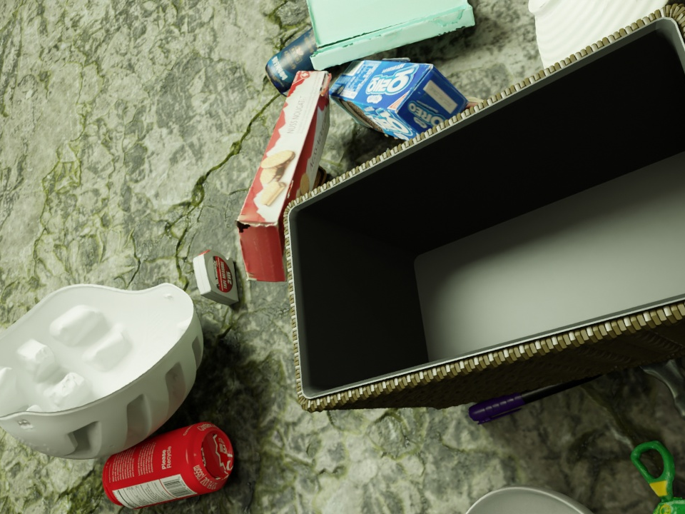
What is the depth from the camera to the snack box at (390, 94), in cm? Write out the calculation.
Edge pixels: (331, 99), (467, 99)
Real span parallel to the image plane ≈ 14.3 cm
Apparent span = 467 - 331 = 136 px
Focal length ≈ 650 px
Distance = focal length × real span / apparent span = 650 × 14.3 / 136 = 68.3 cm
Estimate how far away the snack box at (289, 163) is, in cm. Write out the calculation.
Edge pixels: (319, 71), (252, 280)
Real span parallel to the image plane ≈ 22.3 cm
Apparent span = √((319 - 252)² + (280 - 71)²) = 219 px
Distance = focal length × real span / apparent span = 650 × 22.3 / 219 = 66.2 cm
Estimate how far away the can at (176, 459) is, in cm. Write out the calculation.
Edge pixels: (103, 487), (233, 449)
Real span parallel to the image plane ≈ 15.2 cm
Apparent span = √((233 - 103)² + (487 - 449)²) = 135 px
Distance = focal length × real span / apparent span = 650 × 15.2 / 135 = 73.2 cm
